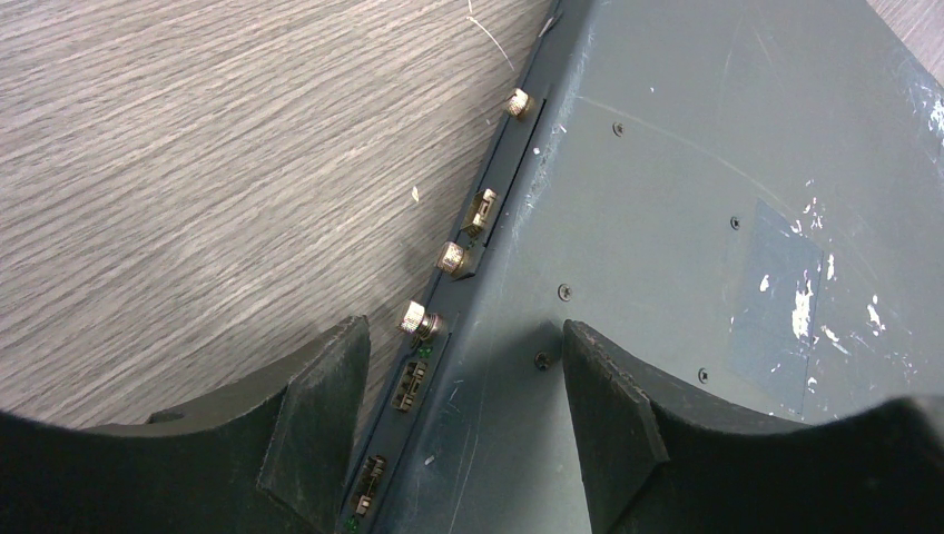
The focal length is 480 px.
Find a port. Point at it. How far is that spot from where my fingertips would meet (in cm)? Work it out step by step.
Where the fingertips would meet: pixel (463, 328), depth ~ 14.9 cm
Port: pixel (414, 373), depth ~ 14.7 cm
Ahead = object depth - fingertip depth = 14.7 - 14.9 = -0.2 cm
Right of the fingertips ~ -1.5 cm
Down from the fingertips ~ 1.4 cm
Total distance = sqrt(ahead**2 + right**2 + down**2) = sqrt((-0.2)**2 + (-1.5)**2 + 1.4**2) = 2.1 cm
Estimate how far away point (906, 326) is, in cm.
24.9
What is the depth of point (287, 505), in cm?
8.4
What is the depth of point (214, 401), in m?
0.081
